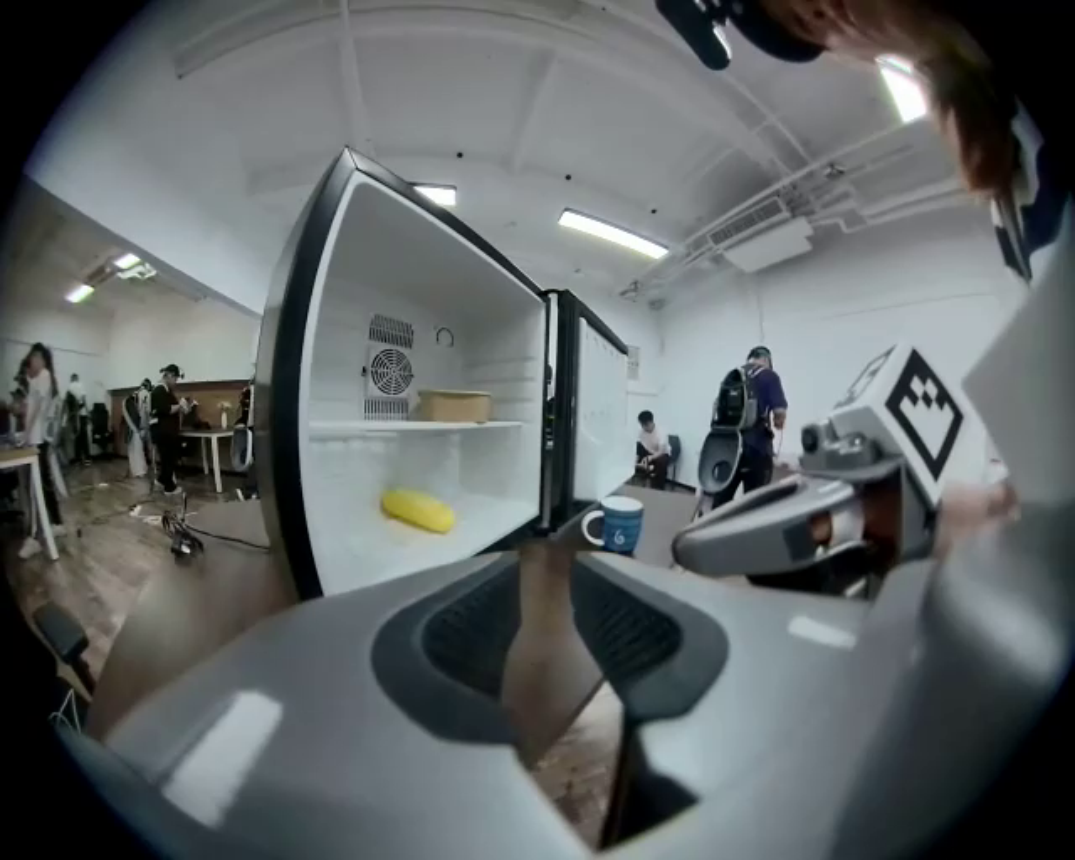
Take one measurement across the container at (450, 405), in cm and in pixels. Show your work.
Real span ~ 11.2 cm
Opposite edges: (419, 406), (491, 406)
Apparent span = 491 - 419 = 72 px
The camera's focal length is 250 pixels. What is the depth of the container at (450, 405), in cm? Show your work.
Depth = focal length * real span / apparent span = 250 * 11.2 / 72 = 38.9 cm
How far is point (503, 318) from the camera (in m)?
0.509
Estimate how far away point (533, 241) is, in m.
2.912
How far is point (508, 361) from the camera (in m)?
0.510
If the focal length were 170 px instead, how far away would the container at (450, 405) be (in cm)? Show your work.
Depth = focal length * real span / apparent span = 170 * 11.2 / 72 = 26.4 cm
